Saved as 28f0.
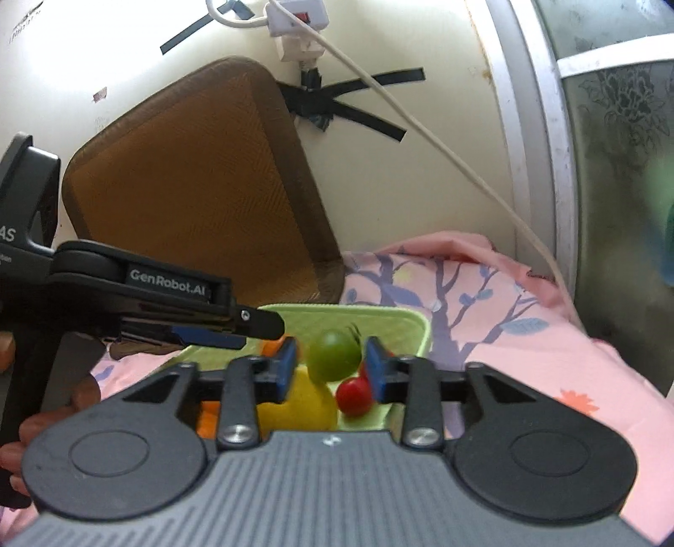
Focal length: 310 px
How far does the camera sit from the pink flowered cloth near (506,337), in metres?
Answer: 0.224
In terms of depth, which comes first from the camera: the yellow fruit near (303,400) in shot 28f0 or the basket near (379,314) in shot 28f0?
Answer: yellow fruit
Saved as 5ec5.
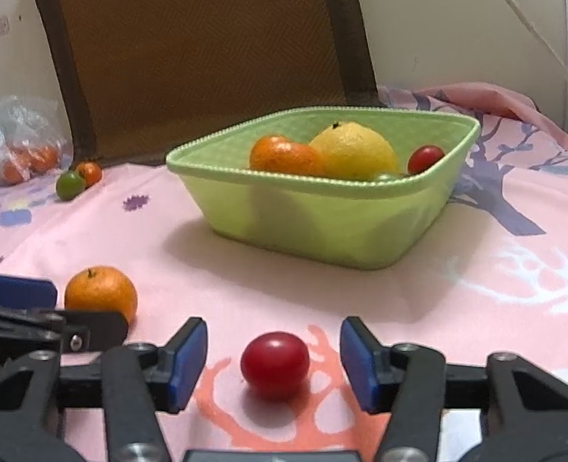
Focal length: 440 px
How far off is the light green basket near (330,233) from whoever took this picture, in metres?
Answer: 0.224
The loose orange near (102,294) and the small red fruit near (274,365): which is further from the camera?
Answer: loose orange
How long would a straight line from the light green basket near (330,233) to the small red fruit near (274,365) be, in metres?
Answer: 0.088
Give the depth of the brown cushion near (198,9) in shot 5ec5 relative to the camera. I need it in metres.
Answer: 0.462
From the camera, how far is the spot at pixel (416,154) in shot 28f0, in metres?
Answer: 0.375
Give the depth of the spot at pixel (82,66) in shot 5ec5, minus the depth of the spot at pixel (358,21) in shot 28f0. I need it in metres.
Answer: 0.189
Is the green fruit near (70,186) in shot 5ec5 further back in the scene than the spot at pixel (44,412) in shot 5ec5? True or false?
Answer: True.
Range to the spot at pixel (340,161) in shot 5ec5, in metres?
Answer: 0.248
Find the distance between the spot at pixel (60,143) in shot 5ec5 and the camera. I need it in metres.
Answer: 0.544
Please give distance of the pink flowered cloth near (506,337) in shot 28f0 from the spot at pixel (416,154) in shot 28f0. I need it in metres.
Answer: 0.256
